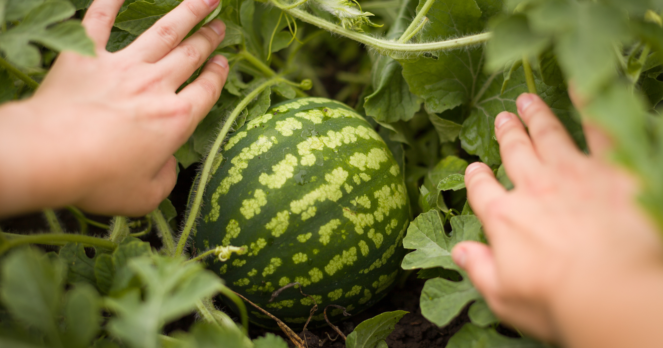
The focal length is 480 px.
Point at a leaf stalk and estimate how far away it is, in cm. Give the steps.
Location: (210, 161)
Opposite edges: (175, 254), (275, 76)
Apparent size = √((275 − 175)² + (254 − 76)²) = 204 px
Actual size ≈ 17.0 cm
Distance from the camera = focal length × actual size ÷ apparent size = 480 × 17.0 ÷ 204 = 40.0 cm
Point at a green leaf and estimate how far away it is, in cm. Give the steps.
Location: (437, 239)
Opposite edges: (401, 263), (478, 221)
Apparent size = √((478 − 401)² + (263 − 221)²) = 88 px
Actual size ≈ 6.5 cm
Distance from the camera = focal length × actual size ÷ apparent size = 480 × 6.5 ÷ 88 = 35.5 cm
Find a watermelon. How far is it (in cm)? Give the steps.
Location: (305, 211)
Opposite edges: (301, 324), (305, 97)
Apparent size = √((305 − 301)² + (324 − 97)²) = 227 px
Actual size ≈ 18.2 cm
Distance from the camera = focal length × actual size ÷ apparent size = 480 × 18.2 ÷ 227 = 38.5 cm
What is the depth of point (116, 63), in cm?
32.6
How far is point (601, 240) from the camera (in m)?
0.235
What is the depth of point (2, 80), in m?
0.348
